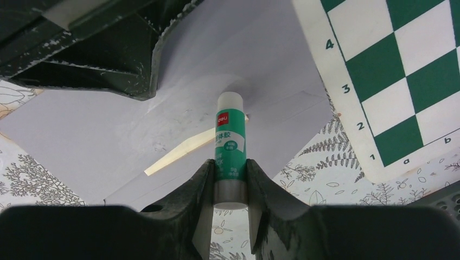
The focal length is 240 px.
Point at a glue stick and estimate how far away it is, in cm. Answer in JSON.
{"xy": [230, 186], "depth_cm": 12.5}
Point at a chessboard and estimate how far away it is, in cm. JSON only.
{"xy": [384, 43], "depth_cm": 16.2}
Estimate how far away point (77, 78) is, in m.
0.12
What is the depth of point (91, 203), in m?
0.21
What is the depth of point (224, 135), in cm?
14.1
